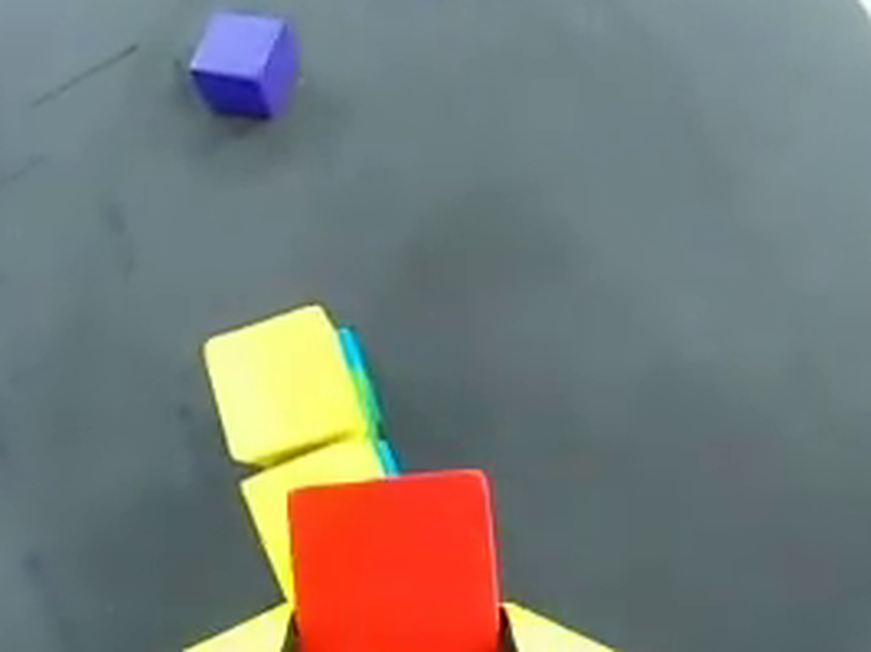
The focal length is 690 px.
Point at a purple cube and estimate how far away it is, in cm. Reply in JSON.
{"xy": [246, 63], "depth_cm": 23.8}
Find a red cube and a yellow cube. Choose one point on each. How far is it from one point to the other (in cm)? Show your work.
Red cube: at (389, 552), depth: about 10.5 cm
Yellow cube: at (282, 379), depth: about 15.7 cm
Offset in the image plane: about 3.6 cm
Depth offset = 15.7 - 10.5 = 5.2 cm
Total distance = sqrt(offset in the image plane^2 + depth offset^2) = sqrt(3.6^2 + 5.2^2) = 6.3 cm
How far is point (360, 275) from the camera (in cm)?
25.3
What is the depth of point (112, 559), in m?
0.237
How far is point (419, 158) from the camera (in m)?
0.260
